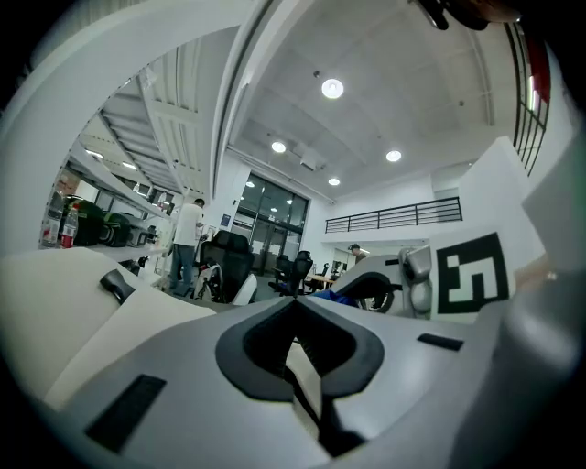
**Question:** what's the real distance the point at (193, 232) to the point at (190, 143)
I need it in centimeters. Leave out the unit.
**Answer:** 171.5

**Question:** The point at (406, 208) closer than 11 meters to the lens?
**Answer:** Yes

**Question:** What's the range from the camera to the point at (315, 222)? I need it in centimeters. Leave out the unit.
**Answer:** 716.5

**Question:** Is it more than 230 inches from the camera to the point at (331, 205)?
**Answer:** Yes

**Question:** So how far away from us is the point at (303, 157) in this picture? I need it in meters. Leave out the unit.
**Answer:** 5.029

